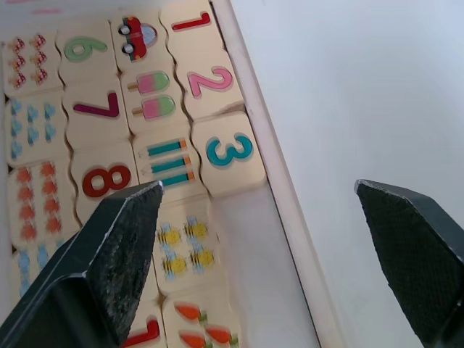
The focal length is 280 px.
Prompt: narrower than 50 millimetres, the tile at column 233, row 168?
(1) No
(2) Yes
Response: 2

